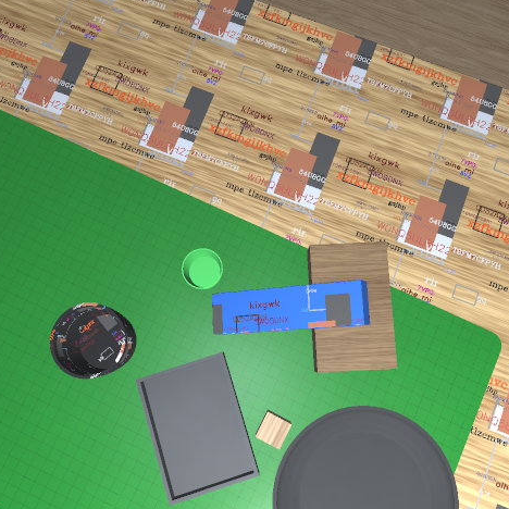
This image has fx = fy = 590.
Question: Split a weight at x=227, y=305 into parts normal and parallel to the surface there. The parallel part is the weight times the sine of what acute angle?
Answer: ~24 degrees

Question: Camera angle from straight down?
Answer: ~9 degrees

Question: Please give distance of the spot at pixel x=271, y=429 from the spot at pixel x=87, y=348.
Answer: ~22.4 centimeters

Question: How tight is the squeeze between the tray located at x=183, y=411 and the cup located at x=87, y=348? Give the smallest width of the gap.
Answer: ~2.1 centimeters

